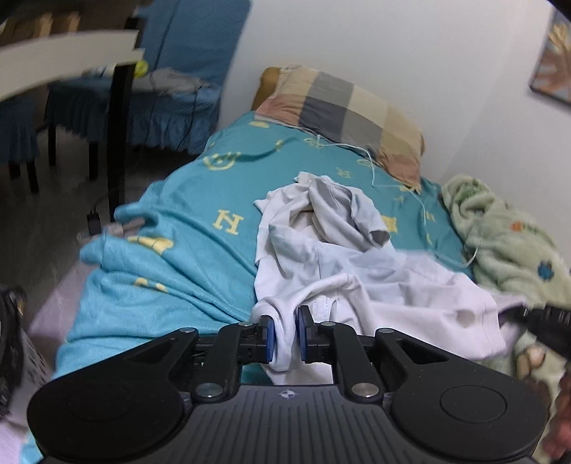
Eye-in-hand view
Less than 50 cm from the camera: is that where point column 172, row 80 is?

no

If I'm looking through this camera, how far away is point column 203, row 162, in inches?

approx. 19.5 in

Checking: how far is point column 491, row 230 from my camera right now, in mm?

approx. 570 mm

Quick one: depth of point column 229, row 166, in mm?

approx. 522 mm

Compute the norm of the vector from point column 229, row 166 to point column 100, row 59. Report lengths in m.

approx. 0.400 m

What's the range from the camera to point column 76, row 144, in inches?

approx. 39.8 in

